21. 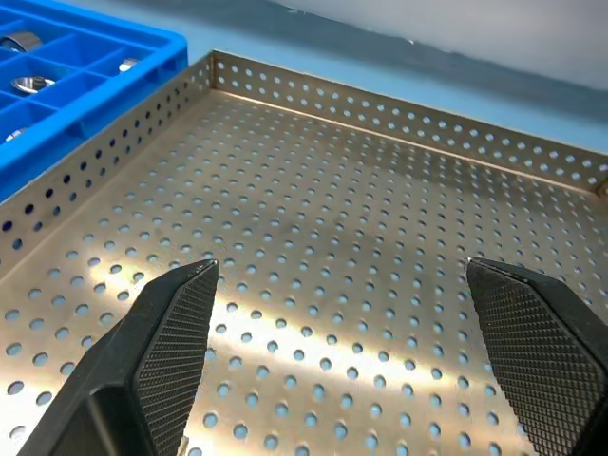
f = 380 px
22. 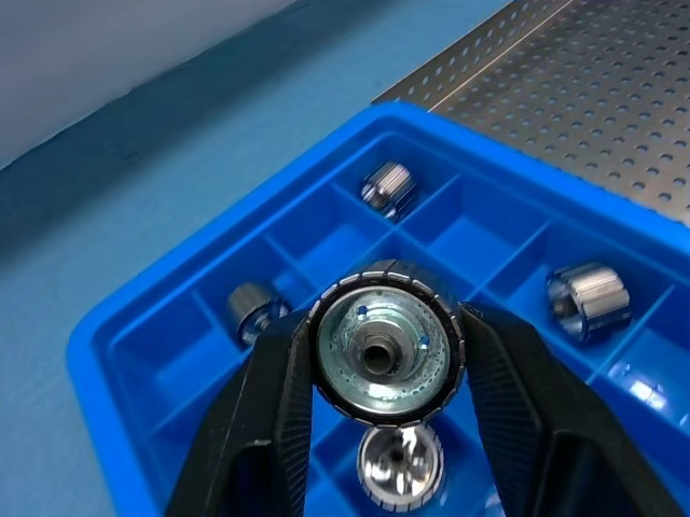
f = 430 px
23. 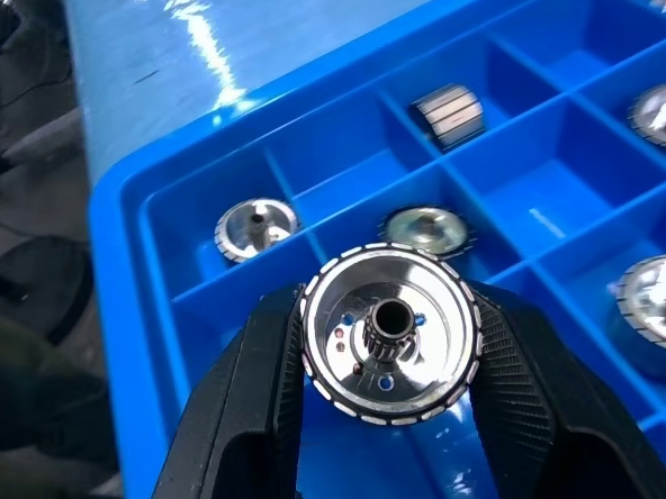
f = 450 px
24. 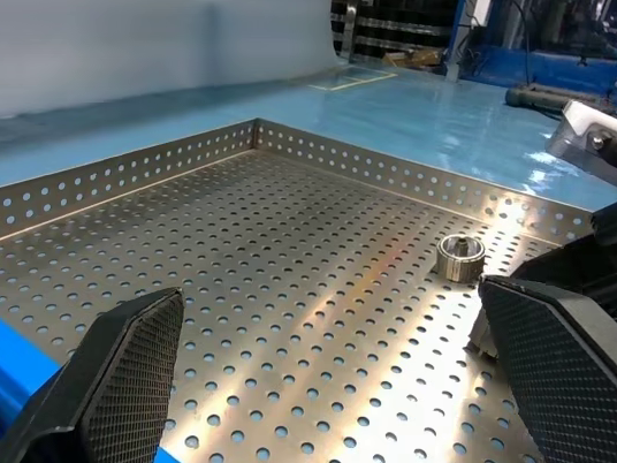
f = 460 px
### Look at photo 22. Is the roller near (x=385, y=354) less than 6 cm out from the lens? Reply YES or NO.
NO

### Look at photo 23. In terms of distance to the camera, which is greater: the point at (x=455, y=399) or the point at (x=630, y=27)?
point at (x=630, y=27)

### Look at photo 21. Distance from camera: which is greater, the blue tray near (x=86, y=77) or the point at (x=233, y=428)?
blue tray near (x=86, y=77)

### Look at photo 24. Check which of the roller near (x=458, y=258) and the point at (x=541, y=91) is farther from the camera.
point at (x=541, y=91)

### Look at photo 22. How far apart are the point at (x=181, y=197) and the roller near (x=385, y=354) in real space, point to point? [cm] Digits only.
27.6

